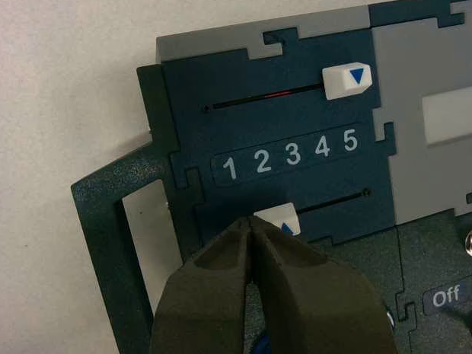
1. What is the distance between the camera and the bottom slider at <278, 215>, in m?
about 0.147 m
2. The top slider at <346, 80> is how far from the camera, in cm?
about 13.7 cm
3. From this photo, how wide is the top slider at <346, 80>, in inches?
about 0.5 in
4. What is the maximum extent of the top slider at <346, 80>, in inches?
about 0.8 in
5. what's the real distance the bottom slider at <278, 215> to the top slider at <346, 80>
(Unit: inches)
about 2.5 in
